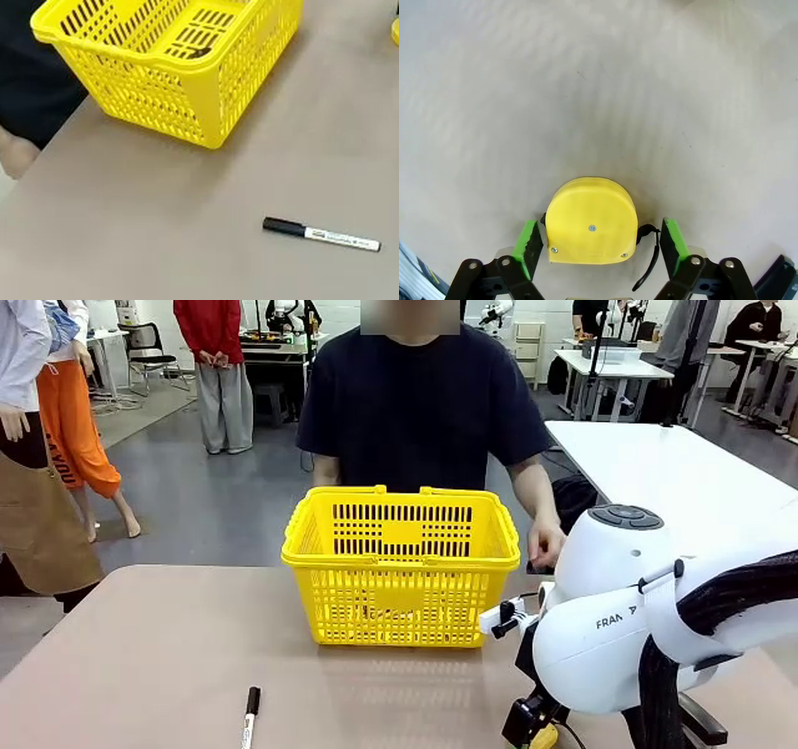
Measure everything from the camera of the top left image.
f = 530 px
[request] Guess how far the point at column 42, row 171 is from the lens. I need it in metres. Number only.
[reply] 0.714
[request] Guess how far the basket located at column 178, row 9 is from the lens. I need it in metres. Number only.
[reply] 0.846
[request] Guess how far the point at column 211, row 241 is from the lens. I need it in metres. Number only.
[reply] 0.604
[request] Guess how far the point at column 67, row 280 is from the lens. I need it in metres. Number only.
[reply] 0.604
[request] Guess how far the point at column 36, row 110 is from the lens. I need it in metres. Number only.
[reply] 0.918
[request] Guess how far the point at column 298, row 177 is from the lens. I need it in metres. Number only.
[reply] 0.636
